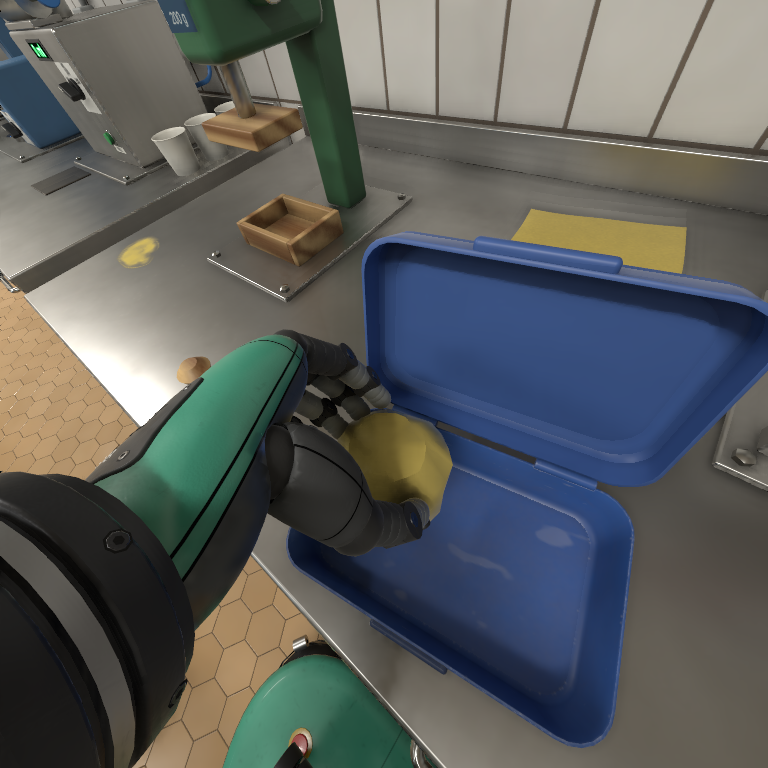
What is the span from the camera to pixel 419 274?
0.229 metres

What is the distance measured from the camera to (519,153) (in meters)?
0.554

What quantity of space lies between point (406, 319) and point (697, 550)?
0.268m

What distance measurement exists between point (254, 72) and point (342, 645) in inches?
44.98

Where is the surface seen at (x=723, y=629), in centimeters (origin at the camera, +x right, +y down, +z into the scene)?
(21.6, 15.6, 21.0)

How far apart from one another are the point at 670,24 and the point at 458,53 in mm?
280

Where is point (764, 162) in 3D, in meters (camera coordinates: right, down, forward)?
(0.460, -0.268, 0.398)

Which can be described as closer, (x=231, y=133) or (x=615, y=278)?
(x=615, y=278)

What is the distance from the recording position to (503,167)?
585 millimetres

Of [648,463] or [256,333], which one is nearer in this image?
[648,463]

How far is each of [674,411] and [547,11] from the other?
22.11 inches

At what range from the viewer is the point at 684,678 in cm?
20.0

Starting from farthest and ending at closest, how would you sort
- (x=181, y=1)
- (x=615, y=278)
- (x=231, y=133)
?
(x=231, y=133) → (x=181, y=1) → (x=615, y=278)

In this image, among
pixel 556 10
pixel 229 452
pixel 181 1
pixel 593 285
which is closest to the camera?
pixel 229 452

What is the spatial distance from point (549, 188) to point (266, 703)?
110.6cm

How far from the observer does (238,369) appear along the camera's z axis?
10.5cm

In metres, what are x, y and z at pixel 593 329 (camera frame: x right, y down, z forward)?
(0.124, -0.032, 0.195)

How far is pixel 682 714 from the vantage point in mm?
192

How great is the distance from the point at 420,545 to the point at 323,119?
21.77 inches

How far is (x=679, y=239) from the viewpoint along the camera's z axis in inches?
16.62

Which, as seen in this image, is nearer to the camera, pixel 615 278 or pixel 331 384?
pixel 615 278

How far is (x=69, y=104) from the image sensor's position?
0.812 metres

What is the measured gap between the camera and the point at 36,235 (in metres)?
0.692
